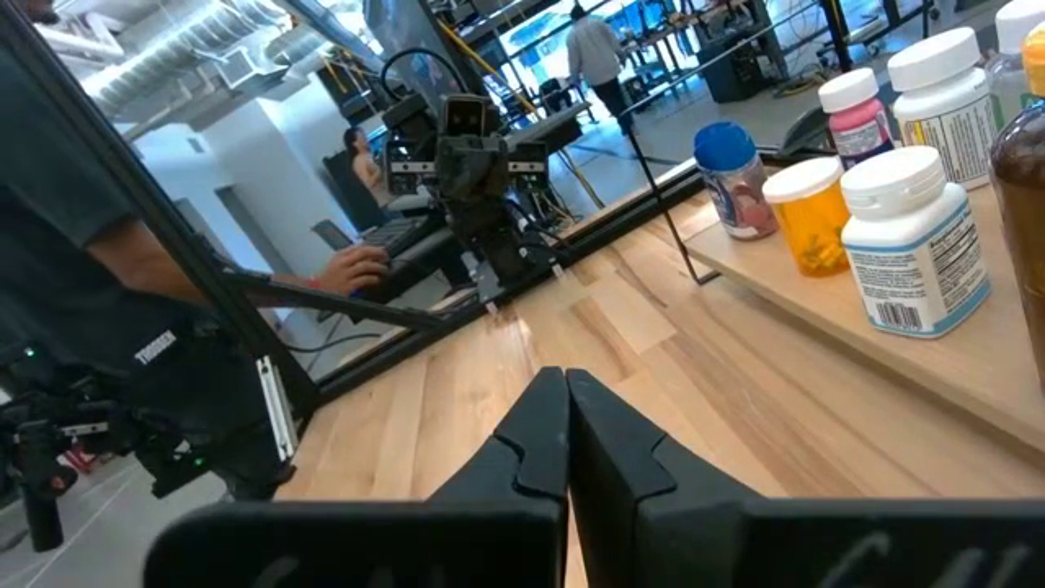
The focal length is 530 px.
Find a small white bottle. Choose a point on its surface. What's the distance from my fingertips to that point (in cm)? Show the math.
Where the fingertips would meet: at (568, 388), depth ≈ 10.9 cm
Small white bottle: at (908, 234), depth ≈ 23.7 cm
Ahead = object depth - fingertip depth = 23.7 - 10.9 = 12.8 cm
Right of the fingertips ≈ 16.6 cm
Down from the fingertips ≈ -4.7 cm
Straight-line distance = sqrt(ahead^2 + right^2 + down^2) = sqrt(12.8^2 + 16.6^2 + (-4.7)^2) = 21.5 cm
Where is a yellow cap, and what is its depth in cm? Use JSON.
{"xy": [1036, 40], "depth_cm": 15.1}
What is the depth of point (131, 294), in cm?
73.7
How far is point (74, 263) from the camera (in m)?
0.707
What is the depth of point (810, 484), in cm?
27.6
